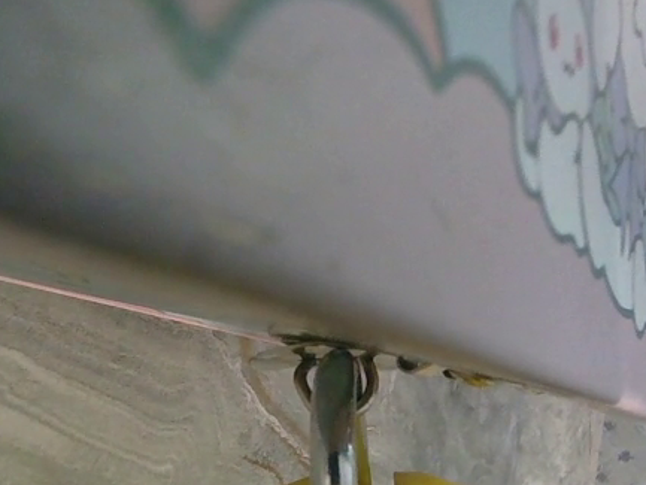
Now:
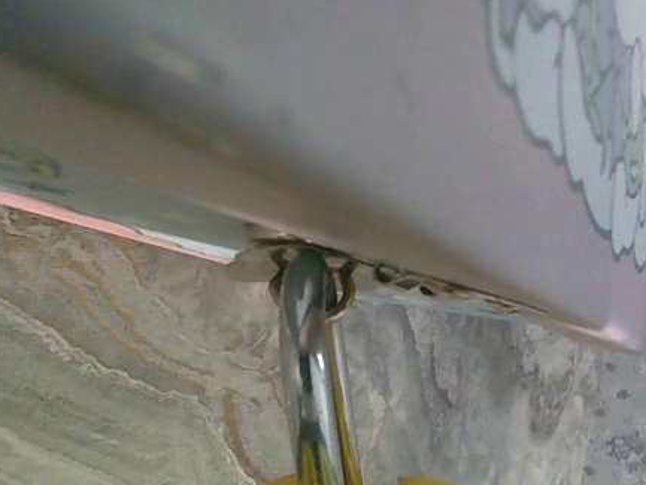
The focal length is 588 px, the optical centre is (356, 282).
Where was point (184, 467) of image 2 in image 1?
[204, 402]
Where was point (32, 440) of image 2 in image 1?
[47, 367]
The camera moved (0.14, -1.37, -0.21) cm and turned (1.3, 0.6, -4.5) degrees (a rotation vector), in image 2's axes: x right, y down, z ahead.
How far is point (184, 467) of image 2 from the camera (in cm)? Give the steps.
Same point in image 1: (204, 402)
Lens distortion: small
With the camera's turn undone = (204, 402) rotated by (-1.3, -0.6, 4.5) degrees = (187, 404)
Parallax in y = 404 - 467 = -63 px
Pixels from centre = 404 - 282 = 122 px
Depth = (focal length * move down - pixels from centre * move ahead) / parallax = (588 * (-1.37) - 122 * (-0.21)) / (-63) = (-805.56 - (-25.62)) / (-63) = -779.94 / (-63) = 12.4 cm
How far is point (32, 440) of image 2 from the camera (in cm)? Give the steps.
Same point in image 1: (47, 367)
Lens distortion: small
With the camera's turn undone = (47, 367) rotated by (-1.3, -0.6, 4.5) degrees = (32, 356)
Parallax in y = 356 - 440 = -84 px
Pixels from centre = 356 - 282 = 74 px
Depth = (focal length * move down - pixels from centre * move ahead) / parallax = (588 * (-1.37) - 74 * (-0.21)) / (-84) = (-805.56 - (-15.54)) / (-84) = -790.02 / (-84) = 9.4 cm
